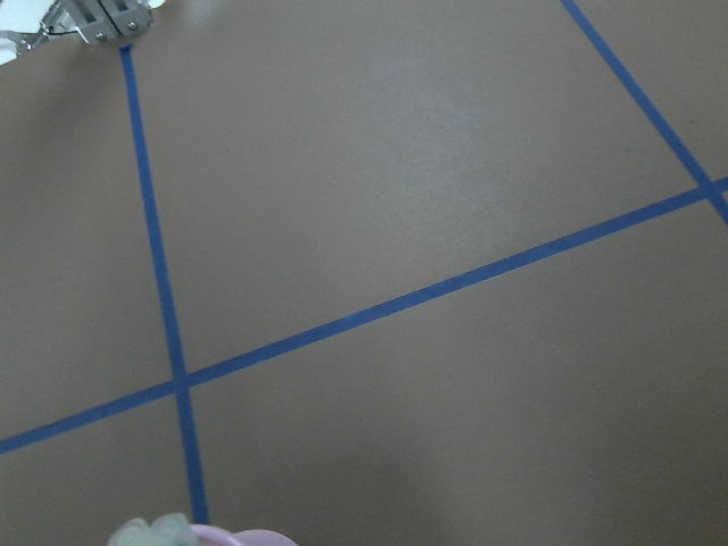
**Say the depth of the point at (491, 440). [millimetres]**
Around 325 millimetres.

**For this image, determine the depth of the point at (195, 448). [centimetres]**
It's 34.9 centimetres away.

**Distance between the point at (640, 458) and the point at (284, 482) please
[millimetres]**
Just about 216 millimetres.

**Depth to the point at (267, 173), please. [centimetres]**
Estimated at 43.3 centimetres.

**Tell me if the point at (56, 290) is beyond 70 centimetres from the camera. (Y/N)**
N

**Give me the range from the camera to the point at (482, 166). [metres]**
Looks like 0.407 metres.

